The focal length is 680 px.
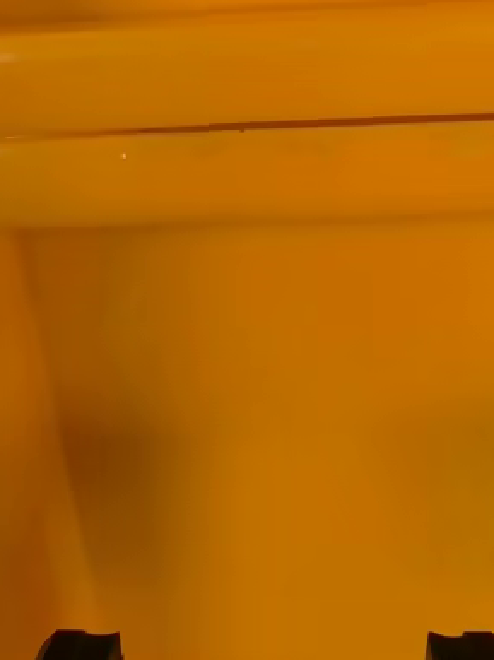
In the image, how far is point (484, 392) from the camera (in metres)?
0.194

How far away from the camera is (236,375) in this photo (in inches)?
7.78

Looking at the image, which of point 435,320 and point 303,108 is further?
point 435,320

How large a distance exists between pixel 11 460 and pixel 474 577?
151mm

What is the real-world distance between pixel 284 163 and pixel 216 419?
110 millimetres

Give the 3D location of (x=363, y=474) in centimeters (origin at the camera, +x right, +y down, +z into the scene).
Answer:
(3.6, 4.5, 20.8)

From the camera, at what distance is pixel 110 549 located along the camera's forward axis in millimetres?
227

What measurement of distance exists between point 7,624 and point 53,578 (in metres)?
0.033

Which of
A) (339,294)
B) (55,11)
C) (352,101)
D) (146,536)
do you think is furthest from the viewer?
(146,536)

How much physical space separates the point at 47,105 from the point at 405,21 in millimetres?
57

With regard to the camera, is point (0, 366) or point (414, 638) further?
point (414, 638)

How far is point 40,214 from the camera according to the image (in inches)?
4.52

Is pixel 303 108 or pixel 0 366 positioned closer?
pixel 303 108

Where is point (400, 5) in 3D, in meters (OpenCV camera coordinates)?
(0.036, -0.077, 0.156)

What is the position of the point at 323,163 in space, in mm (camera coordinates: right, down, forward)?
(12, -27, 109)

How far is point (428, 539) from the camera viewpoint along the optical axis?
216mm

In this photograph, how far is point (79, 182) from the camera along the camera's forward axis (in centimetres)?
11.2

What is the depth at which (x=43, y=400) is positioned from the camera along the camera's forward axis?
20.3 cm

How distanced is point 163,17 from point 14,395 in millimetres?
104

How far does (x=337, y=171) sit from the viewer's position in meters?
0.109

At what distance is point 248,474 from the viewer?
0.211 m

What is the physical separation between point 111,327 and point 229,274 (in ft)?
0.124

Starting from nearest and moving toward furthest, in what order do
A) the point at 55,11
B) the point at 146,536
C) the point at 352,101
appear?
the point at 352,101, the point at 55,11, the point at 146,536
